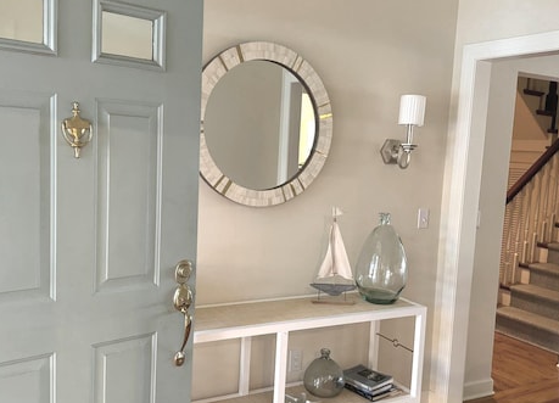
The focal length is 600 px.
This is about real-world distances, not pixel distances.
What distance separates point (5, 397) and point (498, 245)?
284cm

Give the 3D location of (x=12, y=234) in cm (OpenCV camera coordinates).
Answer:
(-74, 9, 169)

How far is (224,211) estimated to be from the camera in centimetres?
266

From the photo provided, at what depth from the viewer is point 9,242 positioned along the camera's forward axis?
168cm

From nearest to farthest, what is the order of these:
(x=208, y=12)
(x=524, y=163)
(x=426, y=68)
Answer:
(x=208, y=12)
(x=426, y=68)
(x=524, y=163)

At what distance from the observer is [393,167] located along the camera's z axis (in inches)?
123

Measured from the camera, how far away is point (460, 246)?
3239 millimetres

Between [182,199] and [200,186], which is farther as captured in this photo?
[200,186]

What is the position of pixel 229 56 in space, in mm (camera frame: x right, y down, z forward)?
(-209, -612, 2569)

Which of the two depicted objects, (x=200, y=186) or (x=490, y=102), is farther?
(x=490, y=102)

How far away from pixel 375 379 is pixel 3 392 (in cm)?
176

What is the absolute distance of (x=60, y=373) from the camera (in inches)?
70.3

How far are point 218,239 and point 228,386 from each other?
0.70 metres

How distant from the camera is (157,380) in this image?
2002mm

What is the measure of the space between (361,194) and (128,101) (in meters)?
1.51

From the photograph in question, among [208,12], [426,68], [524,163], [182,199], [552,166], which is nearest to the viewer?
[182,199]

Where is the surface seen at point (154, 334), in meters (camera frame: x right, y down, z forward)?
(-0.41, 0.44, 1.97)

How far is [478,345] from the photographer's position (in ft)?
11.7

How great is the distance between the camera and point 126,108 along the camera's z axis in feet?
6.05

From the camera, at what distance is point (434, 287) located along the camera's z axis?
334cm

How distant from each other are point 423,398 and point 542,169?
107 inches

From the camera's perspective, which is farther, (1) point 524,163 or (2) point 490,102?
(1) point 524,163

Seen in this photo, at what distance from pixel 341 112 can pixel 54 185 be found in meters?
1.57
